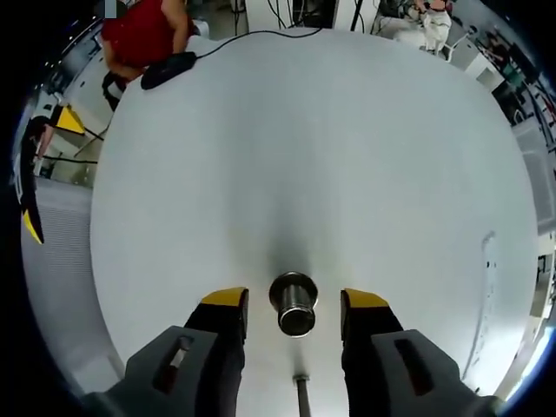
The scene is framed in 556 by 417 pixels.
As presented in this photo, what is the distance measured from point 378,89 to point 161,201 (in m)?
0.300

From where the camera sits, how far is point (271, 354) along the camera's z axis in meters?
0.134

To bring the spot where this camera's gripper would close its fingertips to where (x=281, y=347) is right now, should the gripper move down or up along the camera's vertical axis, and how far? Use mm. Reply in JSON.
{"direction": "down", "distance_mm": 62}

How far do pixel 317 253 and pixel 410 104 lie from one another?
0.238 metres

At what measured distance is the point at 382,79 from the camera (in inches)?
7.45

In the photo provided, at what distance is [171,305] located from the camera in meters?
0.143

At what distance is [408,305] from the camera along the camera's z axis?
0.137 m

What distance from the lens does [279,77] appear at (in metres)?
0.189

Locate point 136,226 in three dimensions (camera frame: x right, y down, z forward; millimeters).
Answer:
(-168, 16, 159)

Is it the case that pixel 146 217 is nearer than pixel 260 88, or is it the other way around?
pixel 146 217

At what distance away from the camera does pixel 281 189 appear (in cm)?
16.1

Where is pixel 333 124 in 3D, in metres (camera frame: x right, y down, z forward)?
(0.050, -0.091, 0.173)

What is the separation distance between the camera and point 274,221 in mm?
156

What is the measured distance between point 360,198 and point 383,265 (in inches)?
2.57

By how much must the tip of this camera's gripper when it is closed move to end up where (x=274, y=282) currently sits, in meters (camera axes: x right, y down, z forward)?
(-0.012, -0.009, 0.004)

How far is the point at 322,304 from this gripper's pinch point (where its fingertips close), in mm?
37

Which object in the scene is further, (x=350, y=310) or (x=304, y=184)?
(x=304, y=184)

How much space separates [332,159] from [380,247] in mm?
93

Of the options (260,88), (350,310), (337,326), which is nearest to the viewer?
(350,310)

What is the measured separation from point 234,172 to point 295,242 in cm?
8.5

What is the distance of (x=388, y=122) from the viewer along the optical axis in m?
0.173

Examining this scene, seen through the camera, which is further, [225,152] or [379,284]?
[225,152]

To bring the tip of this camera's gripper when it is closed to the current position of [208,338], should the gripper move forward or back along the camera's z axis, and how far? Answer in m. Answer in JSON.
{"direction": "back", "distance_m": 0.069}

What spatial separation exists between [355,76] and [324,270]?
0.816 feet

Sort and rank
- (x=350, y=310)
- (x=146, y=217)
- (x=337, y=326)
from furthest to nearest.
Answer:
(x=146, y=217)
(x=337, y=326)
(x=350, y=310)

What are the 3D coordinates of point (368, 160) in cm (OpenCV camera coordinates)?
(8.3, -5.1, 16.4)

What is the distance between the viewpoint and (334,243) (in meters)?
0.151
